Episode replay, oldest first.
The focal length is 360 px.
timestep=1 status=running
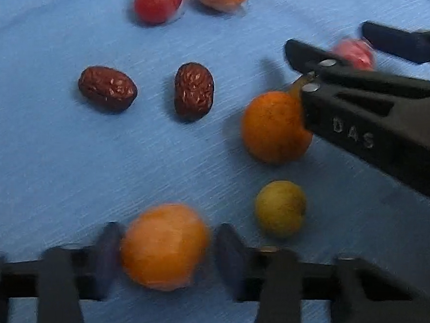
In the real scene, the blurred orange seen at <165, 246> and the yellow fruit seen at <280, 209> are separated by 5.6 cm, point to point.
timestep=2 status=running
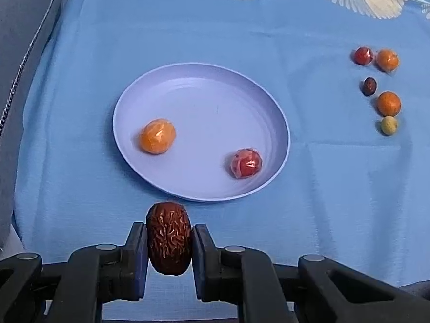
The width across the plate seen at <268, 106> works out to 19.7 cm.
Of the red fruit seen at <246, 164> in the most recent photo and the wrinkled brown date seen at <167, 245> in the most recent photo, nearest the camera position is the wrinkled brown date.
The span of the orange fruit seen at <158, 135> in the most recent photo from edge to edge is 3.5 cm.
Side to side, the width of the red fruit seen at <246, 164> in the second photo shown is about 3.5 cm.
